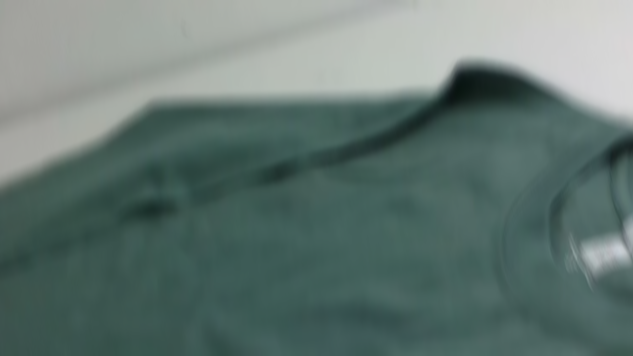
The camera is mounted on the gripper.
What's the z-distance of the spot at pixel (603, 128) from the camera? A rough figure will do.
About 44 cm

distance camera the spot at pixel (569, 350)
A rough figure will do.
About 31 cm

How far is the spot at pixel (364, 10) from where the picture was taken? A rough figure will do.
About 78 cm

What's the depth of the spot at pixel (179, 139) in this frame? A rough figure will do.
About 61 cm

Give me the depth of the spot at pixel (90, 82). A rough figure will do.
About 81 cm

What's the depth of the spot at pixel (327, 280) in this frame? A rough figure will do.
About 41 cm

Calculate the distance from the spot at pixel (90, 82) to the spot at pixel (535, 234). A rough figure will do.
About 56 cm

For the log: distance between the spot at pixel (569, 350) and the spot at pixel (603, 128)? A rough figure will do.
About 17 cm

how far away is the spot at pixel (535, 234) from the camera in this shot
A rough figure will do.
About 38 cm

